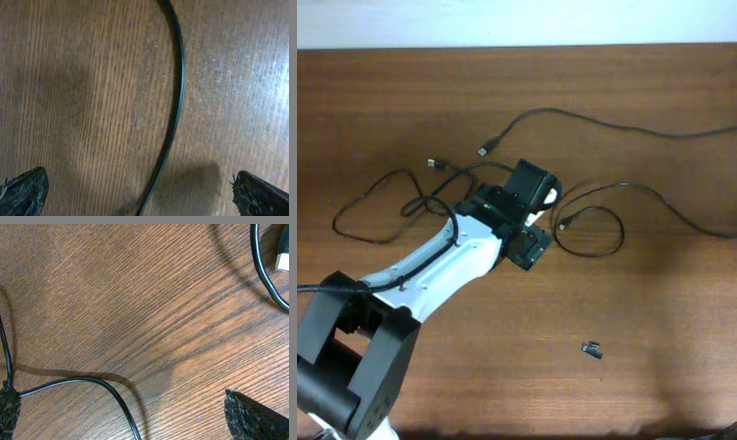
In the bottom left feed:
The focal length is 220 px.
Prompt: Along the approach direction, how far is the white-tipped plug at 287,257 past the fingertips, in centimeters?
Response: The along-axis distance from the fingertips to the white-tipped plug at 287,257 works out to 3.9 cm.

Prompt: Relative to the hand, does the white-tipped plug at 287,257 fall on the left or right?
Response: With the gripper as reference, the white-tipped plug at 287,257 sits to the right.

